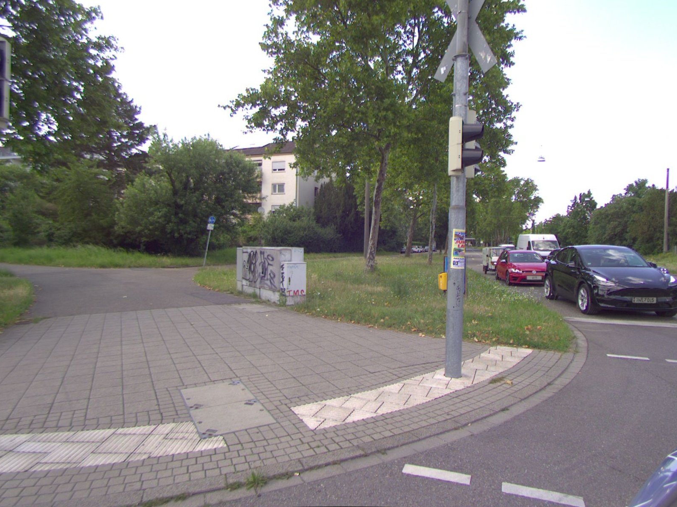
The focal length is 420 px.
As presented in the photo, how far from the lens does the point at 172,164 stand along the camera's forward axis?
2642cm

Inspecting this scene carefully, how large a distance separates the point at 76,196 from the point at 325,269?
21726 mm

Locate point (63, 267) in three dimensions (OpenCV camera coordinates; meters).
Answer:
(-13.76, 0.68, 21.18)

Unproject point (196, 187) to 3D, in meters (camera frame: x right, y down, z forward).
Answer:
(-10.32, -4.61, 30.70)

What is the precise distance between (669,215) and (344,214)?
133ft

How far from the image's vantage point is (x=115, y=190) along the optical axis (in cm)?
3860

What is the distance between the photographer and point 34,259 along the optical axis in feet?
74.6

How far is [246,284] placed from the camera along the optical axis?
12582 millimetres

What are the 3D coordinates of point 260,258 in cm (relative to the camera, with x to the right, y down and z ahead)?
(-220, 14, 1180)

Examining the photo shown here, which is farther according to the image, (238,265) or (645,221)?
(645,221)

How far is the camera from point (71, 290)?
13315mm

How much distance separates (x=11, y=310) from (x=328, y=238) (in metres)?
40.7

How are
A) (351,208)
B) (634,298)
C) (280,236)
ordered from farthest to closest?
1. (351,208)
2. (280,236)
3. (634,298)

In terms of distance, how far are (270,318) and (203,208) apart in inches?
847

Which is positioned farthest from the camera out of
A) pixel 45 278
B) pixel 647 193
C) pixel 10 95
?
pixel 647 193

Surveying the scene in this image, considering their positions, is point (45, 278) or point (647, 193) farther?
point (647, 193)

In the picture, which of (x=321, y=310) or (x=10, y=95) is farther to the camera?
(x=321, y=310)

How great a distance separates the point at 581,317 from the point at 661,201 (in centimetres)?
5703

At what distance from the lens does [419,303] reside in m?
9.64

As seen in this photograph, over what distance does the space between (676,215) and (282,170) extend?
50301 mm

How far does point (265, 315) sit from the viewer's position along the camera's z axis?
9024 mm

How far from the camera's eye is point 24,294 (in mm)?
11368

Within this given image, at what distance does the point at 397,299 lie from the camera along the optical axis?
10601 mm
